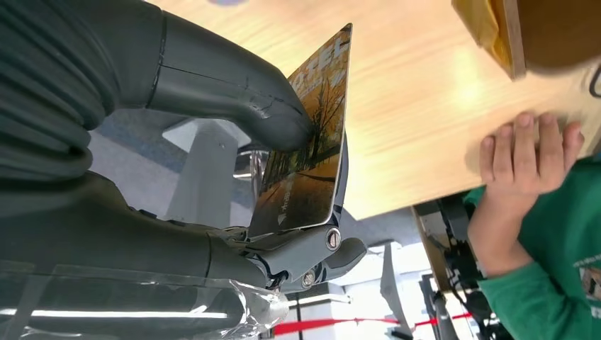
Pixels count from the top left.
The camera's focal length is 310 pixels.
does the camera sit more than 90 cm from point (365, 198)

Nope

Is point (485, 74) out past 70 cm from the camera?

Nope

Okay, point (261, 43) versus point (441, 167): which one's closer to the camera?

Point (261, 43)

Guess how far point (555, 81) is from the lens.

31.2 cm

